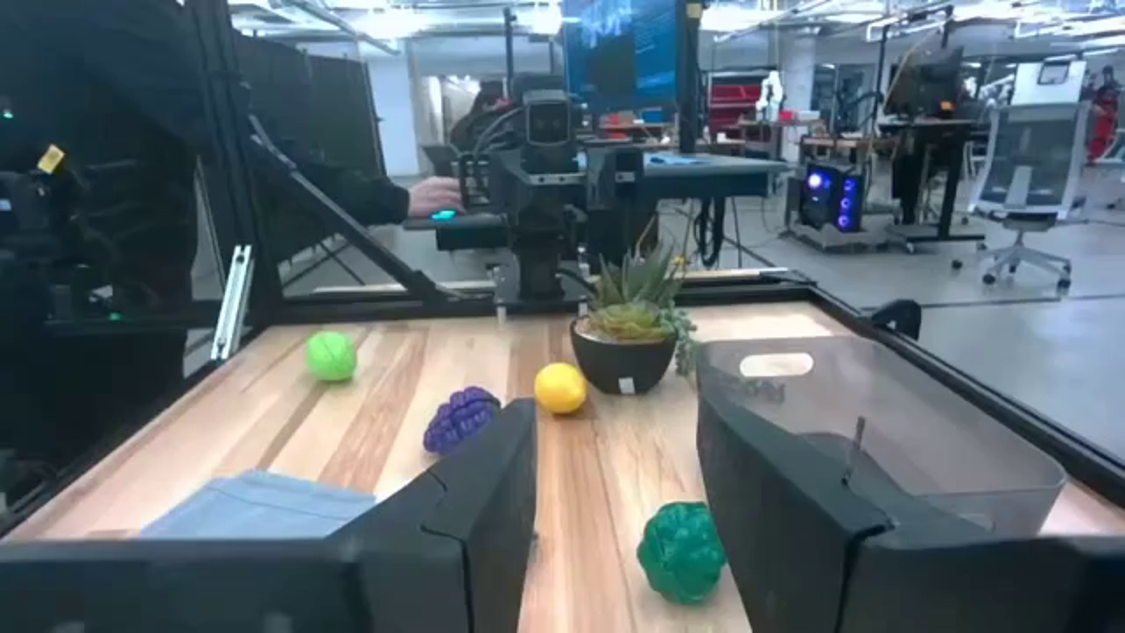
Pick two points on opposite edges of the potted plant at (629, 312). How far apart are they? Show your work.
Actual size: about 12.8 cm
Edges: (622, 262), (641, 393)
Size in pixels = sqrt((641 - 622)^2 + (393 - 262)^2) = 132 px
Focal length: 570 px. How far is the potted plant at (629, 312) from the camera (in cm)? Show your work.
Depth = focal length * actual size / size in pixels = 570 * 12.8 / 132 = 55.3 cm
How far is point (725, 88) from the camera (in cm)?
493.8
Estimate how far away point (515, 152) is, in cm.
57.1
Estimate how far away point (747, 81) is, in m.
4.855
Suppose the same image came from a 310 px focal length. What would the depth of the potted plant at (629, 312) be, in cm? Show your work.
Depth = focal length * actual size / size in pixels = 310 * 12.8 / 132 = 30.1 cm
